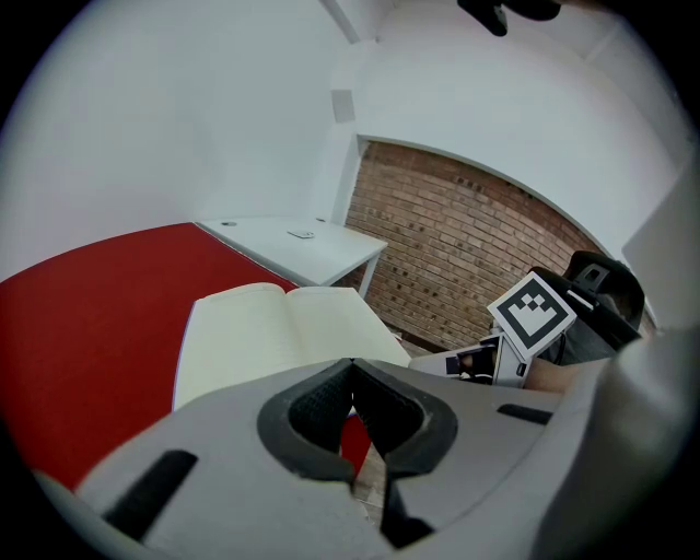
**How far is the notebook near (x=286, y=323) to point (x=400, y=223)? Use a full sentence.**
The estimated distance from point (x=400, y=223) to the notebook near (x=286, y=323) is 1145 millimetres.

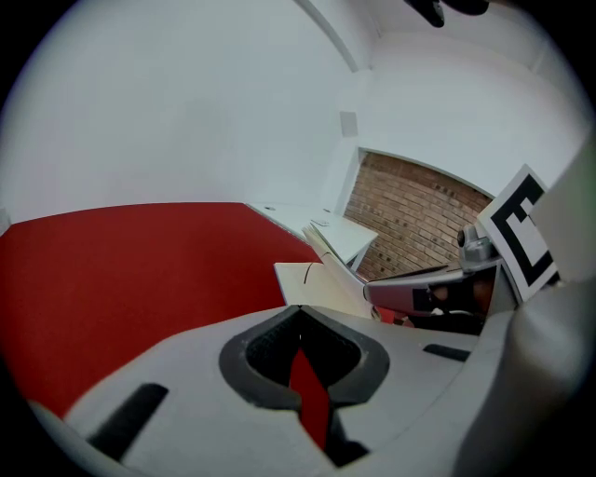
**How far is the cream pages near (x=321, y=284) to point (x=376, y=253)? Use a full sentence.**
The estimated distance from point (x=376, y=253) to the cream pages near (x=321, y=284) is 1196 millimetres.

